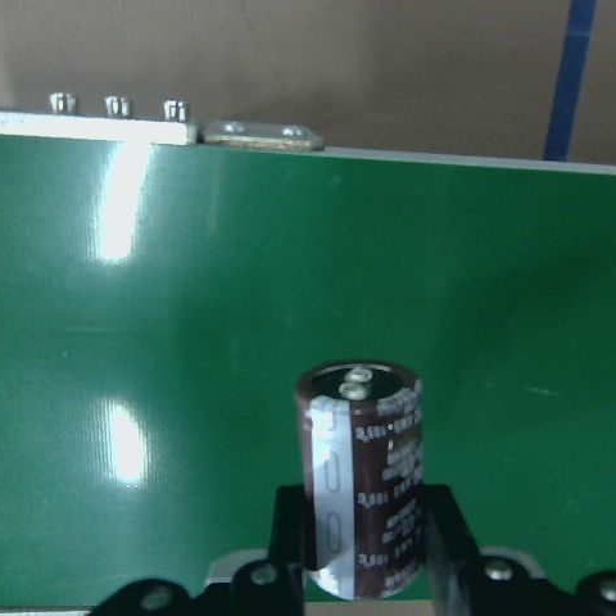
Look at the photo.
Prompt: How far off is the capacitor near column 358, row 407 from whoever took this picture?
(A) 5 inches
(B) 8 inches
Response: (A) 5 inches

